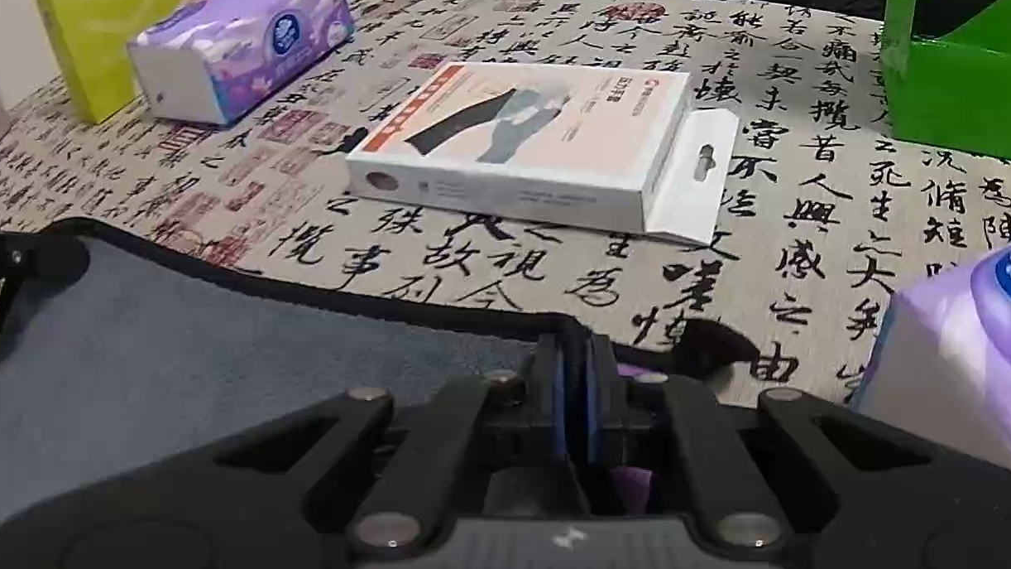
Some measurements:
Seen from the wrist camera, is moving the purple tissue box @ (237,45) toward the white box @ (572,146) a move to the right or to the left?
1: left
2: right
2
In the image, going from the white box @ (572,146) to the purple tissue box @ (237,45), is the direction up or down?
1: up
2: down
1
